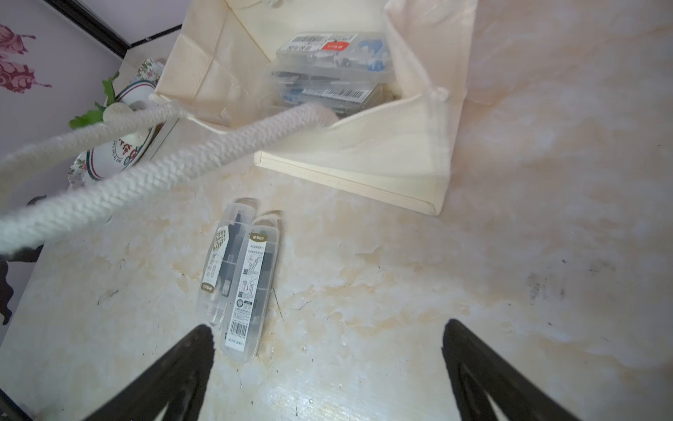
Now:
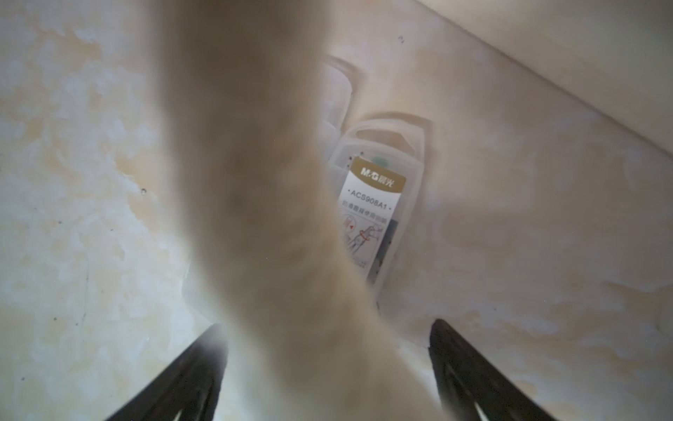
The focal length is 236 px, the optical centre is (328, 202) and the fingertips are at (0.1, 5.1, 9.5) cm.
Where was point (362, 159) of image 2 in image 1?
[253, 233]
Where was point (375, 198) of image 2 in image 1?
[258, 245]
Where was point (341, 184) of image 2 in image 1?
[247, 244]
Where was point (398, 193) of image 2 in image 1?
[265, 241]
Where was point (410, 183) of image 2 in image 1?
[273, 237]
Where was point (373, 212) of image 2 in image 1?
[257, 251]
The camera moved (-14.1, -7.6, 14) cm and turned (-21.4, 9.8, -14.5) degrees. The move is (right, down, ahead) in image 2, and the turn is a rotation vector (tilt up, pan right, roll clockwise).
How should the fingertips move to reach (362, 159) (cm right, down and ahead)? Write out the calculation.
Match in image 1: (253, 233)
Lens distortion: small
Without the rotation = (253, 233) rotated by (21.4, -9.8, 14.5) degrees = (207, 115)
Parallax in x = 207 - 362 = -155 px
Pixels from centre = 207 - 328 = -121 px
Depth = (focal length * move right - pixels from centre * move ahead) / parallax = (236 * (-14.1) - (-121) * 14) / (-155) = (-3327.6 - (-1694)) / (-155) = -1633.6 / (-155) = 10.5 cm
Right of the camera = (x - centre x) * depth / focal length = (362 - 328) * 10.5 / 236 = 1.5 cm
Down from the camera = (y - centre y) * depth / focal length = (159 - 202) * 10.5 / 236 = -1.9 cm
Offset = (right, down, depth) - fingertips = (1.5, -1.9, 10.5) - (0.1, 5.1, 9.5) = (1.4, -7.0, 1.0) cm
Between the fingers? no
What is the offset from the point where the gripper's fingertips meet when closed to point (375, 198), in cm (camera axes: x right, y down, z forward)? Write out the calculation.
Match in image 1: (258, 245)
Lens distortion: small
Without the rotation = (258, 245) rotated by (21.4, -9.8, 14.5) degrees = (212, 130)
Parallax in x = 212 - 375 = -163 px
Pixels from centre = 212 - 328 = -116 px
Depth = (focal length * move right - pixels from centre * move ahead) / parallax = (236 * (-14.1) - (-116) * 14) / (-163) = (-3327.6 - (-1624)) / (-163) = -1703.6 / (-163) = 10.5 cm
Right of the camera = (x - centre x) * depth / focal length = (375 - 328) * 10.5 / 236 = 2.1 cm
Down from the camera = (y - centre y) * depth / focal length = (198 - 202) * 10.5 / 236 = -0.2 cm
Offset = (right, down, depth) - fingertips = (2.1, -0.2, 10.5) - (0.1, 5.1, 9.5) = (2.0, -5.3, 1.0) cm
Between the fingers? no
